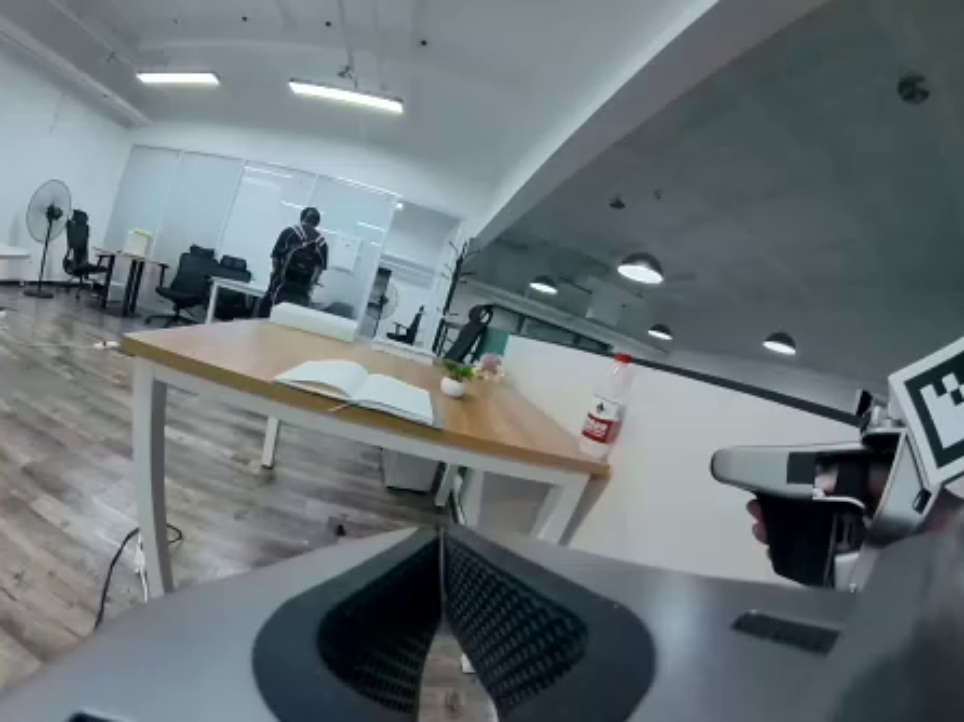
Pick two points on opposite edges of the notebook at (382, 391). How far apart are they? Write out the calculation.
Real size ≈ 28.1 cm
Edge pixels: (297, 367), (431, 406)
Size in pixels = √((431 − 297)² + (406 − 367)²) = 140 px
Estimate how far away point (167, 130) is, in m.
3.15
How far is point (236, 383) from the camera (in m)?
0.51
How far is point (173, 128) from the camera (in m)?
3.16
